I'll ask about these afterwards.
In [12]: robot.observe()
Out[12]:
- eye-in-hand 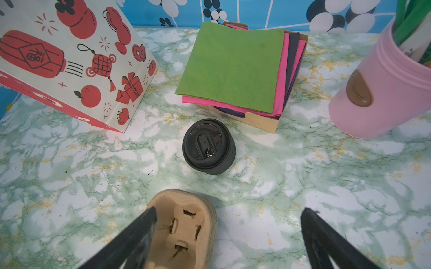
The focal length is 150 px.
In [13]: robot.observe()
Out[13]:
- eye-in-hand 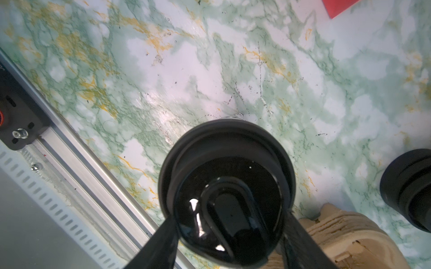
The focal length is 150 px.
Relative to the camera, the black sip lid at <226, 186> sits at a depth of 81 mm.
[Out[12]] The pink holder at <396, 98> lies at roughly 188 mm from the camera.
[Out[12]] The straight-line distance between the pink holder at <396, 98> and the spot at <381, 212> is 171 mm.
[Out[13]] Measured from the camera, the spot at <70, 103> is 203 mm away.
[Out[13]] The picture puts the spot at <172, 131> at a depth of 208 mm.
